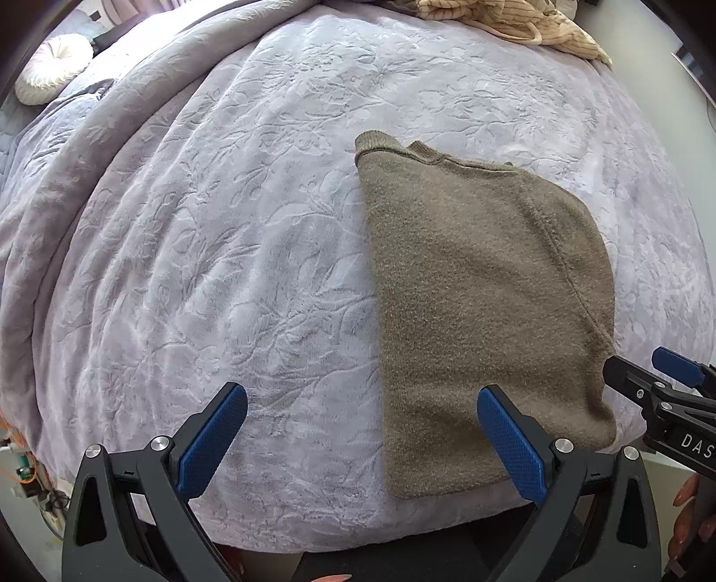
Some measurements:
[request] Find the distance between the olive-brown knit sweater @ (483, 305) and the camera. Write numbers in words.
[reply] one hundred ninety-three millimetres
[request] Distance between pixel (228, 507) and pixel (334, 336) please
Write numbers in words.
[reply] one hundred seventy-nine millimetres
